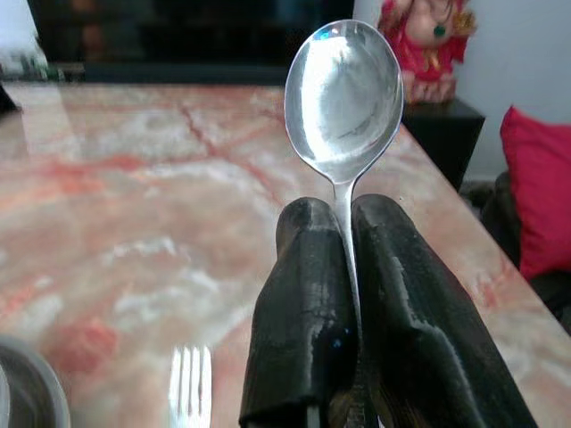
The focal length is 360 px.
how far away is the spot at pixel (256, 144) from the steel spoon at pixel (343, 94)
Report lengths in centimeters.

39.9 centimeters

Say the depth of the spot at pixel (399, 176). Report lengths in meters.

0.446 meters

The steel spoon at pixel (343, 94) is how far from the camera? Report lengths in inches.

4.8 inches

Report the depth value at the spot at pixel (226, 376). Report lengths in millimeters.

227 millimeters

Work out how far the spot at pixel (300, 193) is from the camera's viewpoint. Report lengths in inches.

16.0 inches

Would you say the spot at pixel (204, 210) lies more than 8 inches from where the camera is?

yes

